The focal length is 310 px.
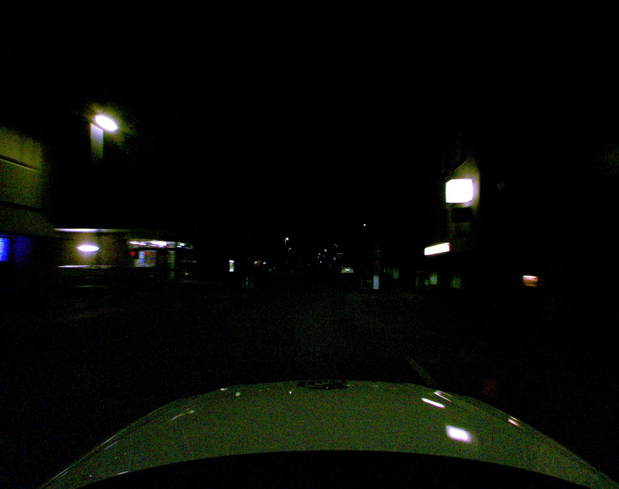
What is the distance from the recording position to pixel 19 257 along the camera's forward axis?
10378 mm

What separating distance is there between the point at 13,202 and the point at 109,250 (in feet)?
38.7

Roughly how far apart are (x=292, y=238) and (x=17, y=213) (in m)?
35.3

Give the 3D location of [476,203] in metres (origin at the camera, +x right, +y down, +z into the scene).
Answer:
(6.09, -1.46, 11.06)

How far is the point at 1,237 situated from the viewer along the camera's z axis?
9295 millimetres

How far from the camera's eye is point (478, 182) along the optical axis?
11.1 meters

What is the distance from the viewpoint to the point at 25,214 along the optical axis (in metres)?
9.68

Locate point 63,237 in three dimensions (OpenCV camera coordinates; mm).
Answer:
(-7843, -211, 10187)

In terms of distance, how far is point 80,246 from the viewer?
67.8 feet

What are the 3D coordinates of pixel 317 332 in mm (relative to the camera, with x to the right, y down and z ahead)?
(228, 1993, 6975)

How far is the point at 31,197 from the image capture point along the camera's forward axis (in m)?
10.0

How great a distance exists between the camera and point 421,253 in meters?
18.4

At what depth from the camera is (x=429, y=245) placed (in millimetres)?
16630

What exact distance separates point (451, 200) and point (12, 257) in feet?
54.1

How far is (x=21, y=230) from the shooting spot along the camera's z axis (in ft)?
29.4
